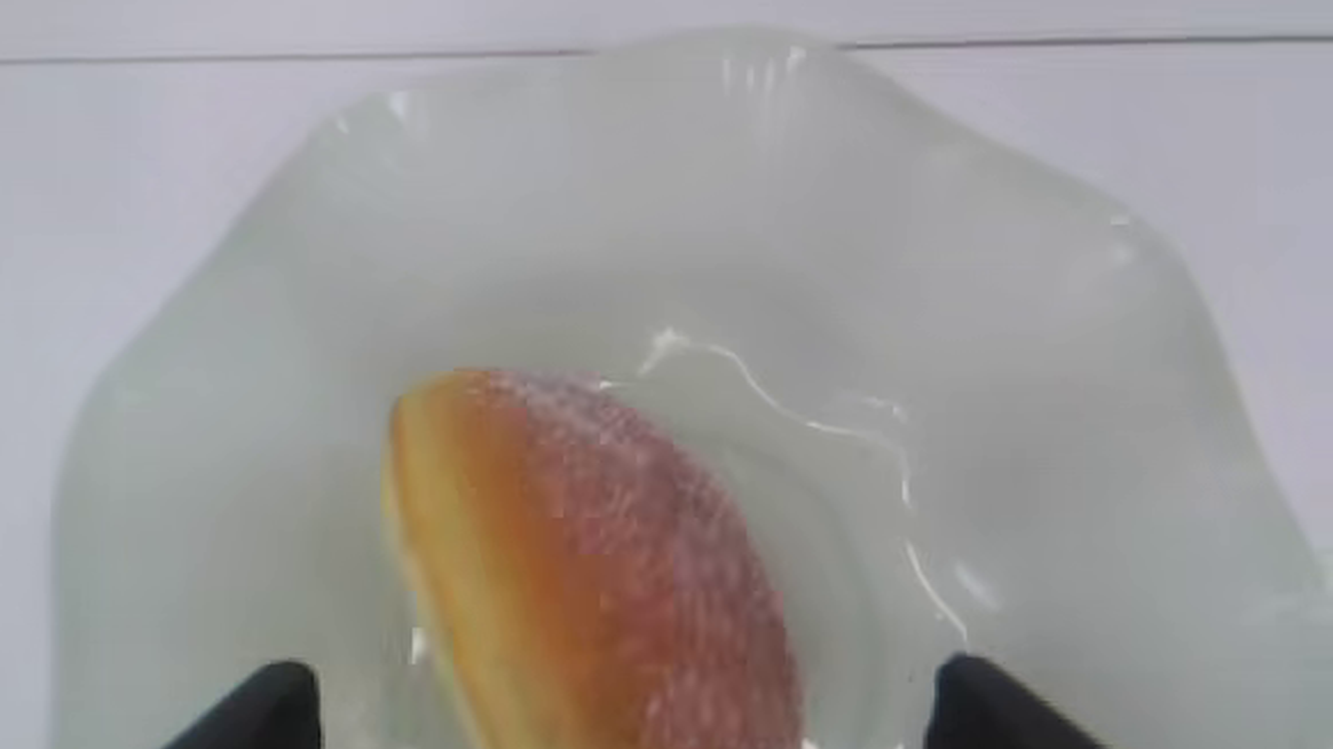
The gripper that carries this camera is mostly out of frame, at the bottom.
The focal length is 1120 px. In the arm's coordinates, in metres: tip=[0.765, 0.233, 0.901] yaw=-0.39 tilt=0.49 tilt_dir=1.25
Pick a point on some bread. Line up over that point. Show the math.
Bread: pixel (601, 653)
Spot straight below the gripper: (627, 713)
Error right in the image ≈ -0.004 m
Error up in the image ≈ 0.008 m
Image right, in the arm's axes = (cos(yaw), sin(yaw)) = (cos(-0.39), sin(-0.39)) = (0.925, -0.380)
Image up, in the arm's axes = (-sin(yaw), cos(yaw)) = (0.380, 0.925)
Move = error right × image right + error up × image up = -0.004 × (0.925, -0.380) + 0.008 × (0.380, 0.925) = (-0.001, 0.009) m
Goal = tip + move = (0.765, 0.233) + (-0.001, 0.009) = (0.764, 0.242) m
Distance to move = √((-0.001)² + 0.009²) = 0.009 m
Lined up before moving (within 0.02 m)? 0.009 < 0.02, so yes
